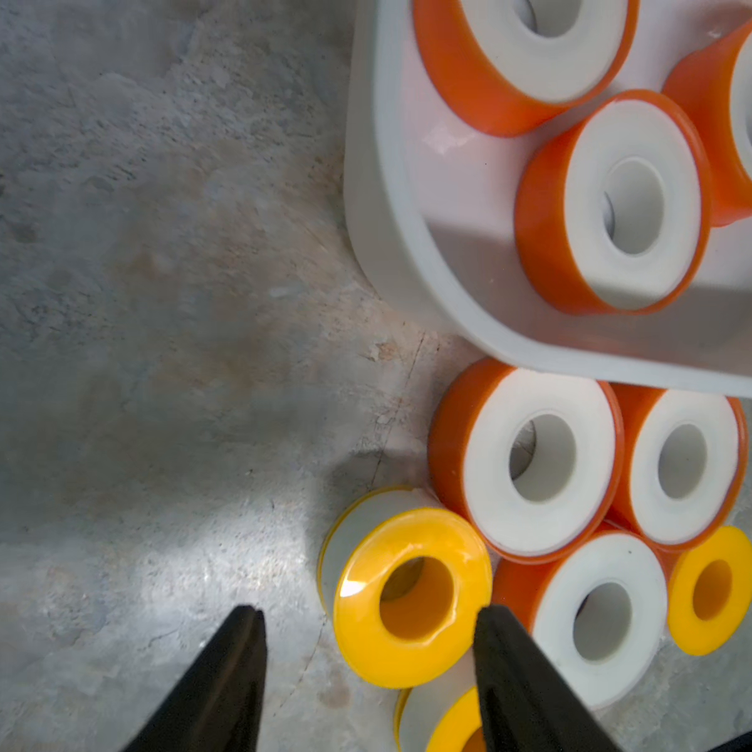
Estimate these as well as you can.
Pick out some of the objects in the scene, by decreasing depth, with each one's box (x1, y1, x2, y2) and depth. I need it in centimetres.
orange tape roll: [608, 384, 748, 552], 18.6 cm
orange tape roll: [492, 525, 667, 708], 18.0 cm
orange tape roll: [514, 90, 711, 315], 16.7 cm
orange tape roll: [428, 358, 624, 563], 16.1 cm
yellow tape roll: [394, 651, 486, 752], 15.1 cm
yellow tape roll: [318, 488, 492, 689], 13.6 cm
orange tape roll: [413, 0, 639, 137], 12.9 cm

